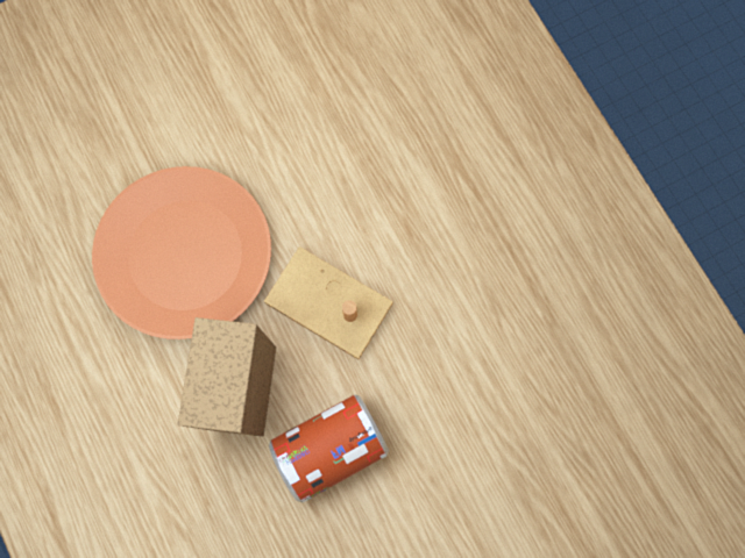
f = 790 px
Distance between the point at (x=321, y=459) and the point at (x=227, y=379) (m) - 0.14 m
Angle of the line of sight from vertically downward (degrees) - 13 deg
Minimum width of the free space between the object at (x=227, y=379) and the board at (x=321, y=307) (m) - 0.04 m
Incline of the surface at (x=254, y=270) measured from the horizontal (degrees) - 29 deg
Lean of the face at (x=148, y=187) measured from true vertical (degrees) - 60 deg
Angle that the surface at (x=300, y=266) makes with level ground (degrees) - 0 deg
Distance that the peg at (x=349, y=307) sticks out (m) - 0.05 m
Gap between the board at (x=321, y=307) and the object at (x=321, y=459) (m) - 0.04 m
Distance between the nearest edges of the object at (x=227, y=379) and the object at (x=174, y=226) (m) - 0.01 m
